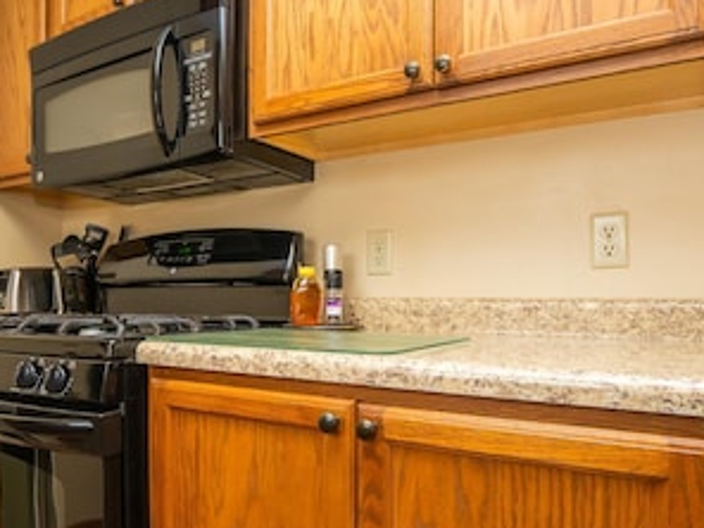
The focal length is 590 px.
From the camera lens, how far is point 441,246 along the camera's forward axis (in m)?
1.51

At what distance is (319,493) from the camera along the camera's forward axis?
2.98ft

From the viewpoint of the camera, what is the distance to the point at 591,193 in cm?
136

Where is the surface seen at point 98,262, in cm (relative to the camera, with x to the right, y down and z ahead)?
(-85, 0, 188)

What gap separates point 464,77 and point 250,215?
84 centimetres

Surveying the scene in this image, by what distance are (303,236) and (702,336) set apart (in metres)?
0.96

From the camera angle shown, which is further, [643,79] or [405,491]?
[643,79]

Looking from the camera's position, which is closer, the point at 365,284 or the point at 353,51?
the point at 353,51

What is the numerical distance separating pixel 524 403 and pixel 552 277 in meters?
0.66

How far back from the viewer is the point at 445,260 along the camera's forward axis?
1.51m

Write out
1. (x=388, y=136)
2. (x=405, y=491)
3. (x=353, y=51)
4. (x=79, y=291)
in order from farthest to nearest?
(x=79, y=291) > (x=388, y=136) > (x=353, y=51) > (x=405, y=491)

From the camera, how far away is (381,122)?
1.38 metres

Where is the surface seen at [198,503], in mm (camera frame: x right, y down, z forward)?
(-283, 436, 1019)

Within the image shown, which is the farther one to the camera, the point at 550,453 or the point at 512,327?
the point at 512,327

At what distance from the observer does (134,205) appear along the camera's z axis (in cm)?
203

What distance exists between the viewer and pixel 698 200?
128 centimetres

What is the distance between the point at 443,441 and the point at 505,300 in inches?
25.4

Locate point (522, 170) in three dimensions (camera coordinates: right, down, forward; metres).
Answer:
(0.38, -0.21, 1.43)

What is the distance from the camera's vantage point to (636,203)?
1324 mm

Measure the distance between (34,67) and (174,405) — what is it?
1261 mm

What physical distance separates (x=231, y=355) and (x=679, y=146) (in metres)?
1.00

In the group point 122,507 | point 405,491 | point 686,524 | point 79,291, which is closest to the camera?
point 686,524

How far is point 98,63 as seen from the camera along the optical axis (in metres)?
1.56
